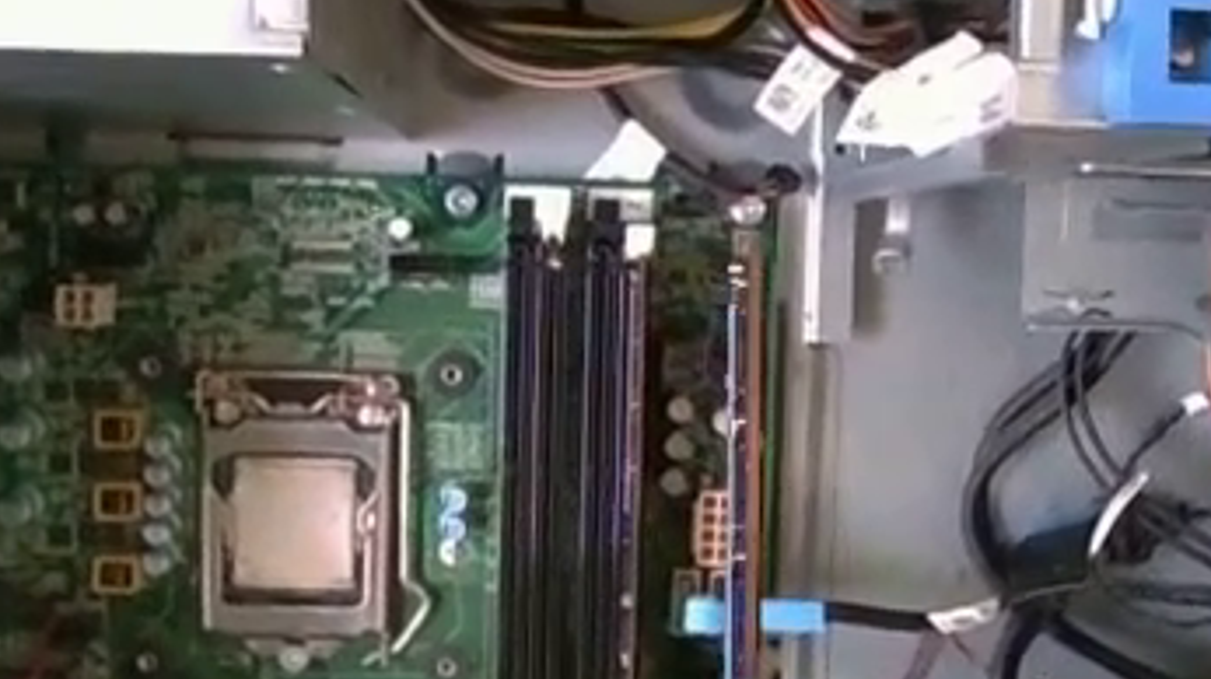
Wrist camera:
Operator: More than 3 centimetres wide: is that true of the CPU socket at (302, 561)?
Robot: yes
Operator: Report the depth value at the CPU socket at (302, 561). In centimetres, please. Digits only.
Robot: 34.5
